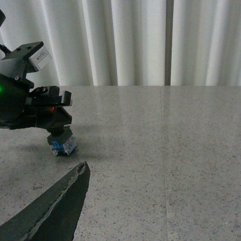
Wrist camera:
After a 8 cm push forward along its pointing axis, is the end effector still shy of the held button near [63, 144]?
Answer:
yes
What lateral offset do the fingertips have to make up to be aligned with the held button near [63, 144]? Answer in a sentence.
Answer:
My estimate is 14.6 cm to the left.
